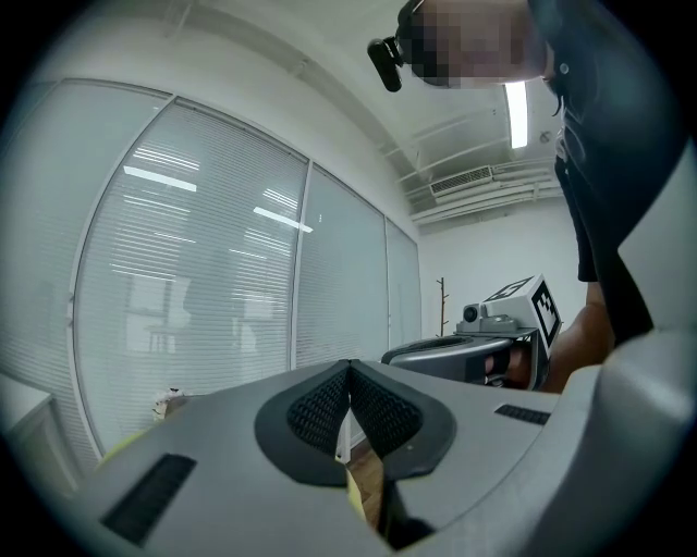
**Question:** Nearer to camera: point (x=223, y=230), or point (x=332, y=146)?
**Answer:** point (x=223, y=230)

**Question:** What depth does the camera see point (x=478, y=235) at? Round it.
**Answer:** 2.1 meters

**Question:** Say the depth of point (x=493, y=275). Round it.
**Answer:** 1.9 meters

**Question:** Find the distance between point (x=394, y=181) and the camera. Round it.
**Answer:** 2.2 meters

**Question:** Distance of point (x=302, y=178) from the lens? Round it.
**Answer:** 1.1 meters

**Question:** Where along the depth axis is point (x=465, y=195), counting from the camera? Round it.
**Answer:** 1.8 meters

